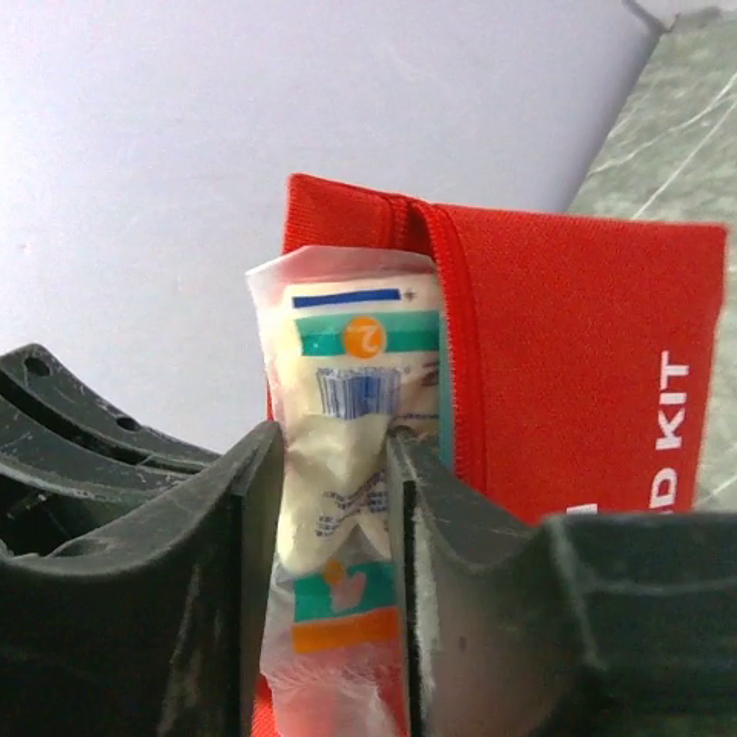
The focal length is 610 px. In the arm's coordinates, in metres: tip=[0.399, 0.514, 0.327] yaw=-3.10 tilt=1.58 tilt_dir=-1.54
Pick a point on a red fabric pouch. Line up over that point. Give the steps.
Red fabric pouch: pixel (582, 318)
Where the gripper would land: (344, 432)
Error right in the picture ≈ 0.051 m
Error up in the picture ≈ 0.017 m
Picture right, in the arm's axes = (cos(yaw), sin(yaw)) = (cos(-3.10), sin(-3.10)) = (-0.999, -0.042)
Picture up, in the arm's axes = (-sin(yaw), cos(yaw)) = (0.042, -0.999)
Move = error right * picture right + error up * picture up = 0.051 * (-0.999, -0.042) + 0.017 * (0.042, -0.999) = (-0.050, -0.019) m
New position = tip + move = (0.399, 0.514) + (-0.050, -0.019) = (0.349, 0.495) m
Length of the move = sqrt((-0.050)^2 + (-0.019)^2) = 0.053 m
Lined up before the move (within 0.02 m)? 0.053 >= 0.02, so no
